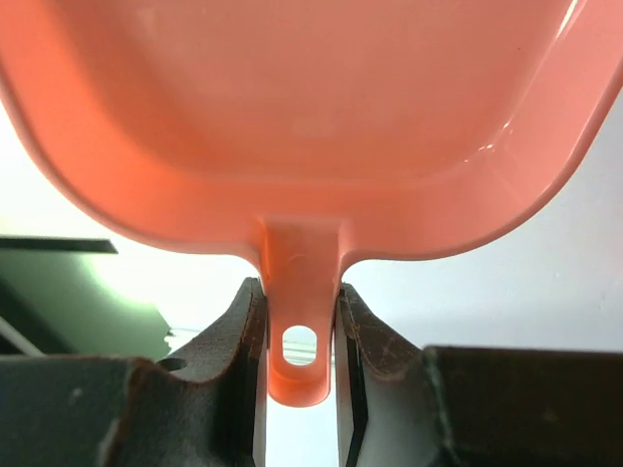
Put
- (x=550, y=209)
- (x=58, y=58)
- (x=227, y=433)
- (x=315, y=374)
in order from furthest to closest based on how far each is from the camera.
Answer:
1. (x=550, y=209)
2. (x=315, y=374)
3. (x=58, y=58)
4. (x=227, y=433)

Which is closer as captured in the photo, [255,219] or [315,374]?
[255,219]

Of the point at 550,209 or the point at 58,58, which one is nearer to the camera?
the point at 58,58

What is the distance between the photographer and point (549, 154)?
0.334ft

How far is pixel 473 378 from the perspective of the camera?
34 millimetres

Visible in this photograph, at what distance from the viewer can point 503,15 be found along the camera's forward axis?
0.10 metres

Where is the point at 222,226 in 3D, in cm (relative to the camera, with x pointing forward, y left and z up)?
(12.1, 2.7, 0.2)

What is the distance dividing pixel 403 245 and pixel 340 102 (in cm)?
4.6

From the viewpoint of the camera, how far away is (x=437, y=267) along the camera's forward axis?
1.919 ft

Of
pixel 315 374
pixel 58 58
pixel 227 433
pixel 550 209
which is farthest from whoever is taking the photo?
pixel 550 209

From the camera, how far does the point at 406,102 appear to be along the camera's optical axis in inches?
4.60

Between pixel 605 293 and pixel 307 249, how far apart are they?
587 millimetres

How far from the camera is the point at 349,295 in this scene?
0.12 meters

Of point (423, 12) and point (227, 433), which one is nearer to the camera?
point (227, 433)

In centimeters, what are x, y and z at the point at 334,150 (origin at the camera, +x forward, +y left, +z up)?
(12.6, -0.7, 2.7)

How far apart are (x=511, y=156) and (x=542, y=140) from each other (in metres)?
0.01

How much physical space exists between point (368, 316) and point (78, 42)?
106 mm

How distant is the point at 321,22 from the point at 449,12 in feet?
0.11

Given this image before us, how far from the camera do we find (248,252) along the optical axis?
118mm

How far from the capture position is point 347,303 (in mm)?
115

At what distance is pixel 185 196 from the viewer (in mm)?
127

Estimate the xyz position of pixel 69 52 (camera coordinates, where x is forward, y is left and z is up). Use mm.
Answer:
(104, 64, 48)

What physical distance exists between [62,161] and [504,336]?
70.1 centimetres
